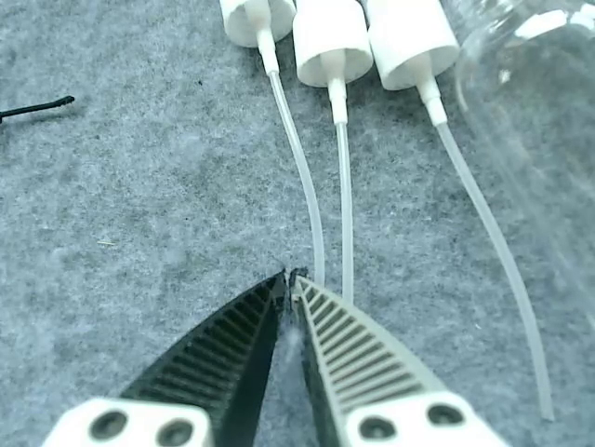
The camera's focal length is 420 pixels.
Pixel (56, 374) appears at a camera distance of 15.1 cm.
From pixel (468, 284) to pixel (573, 209) it is 3.7 cm.
By my estimate, pixel (573, 209) is 12.3 cm from the camera.
Of pixel (534, 357) and pixel (86, 386), the camera is closer to pixel (534, 357).
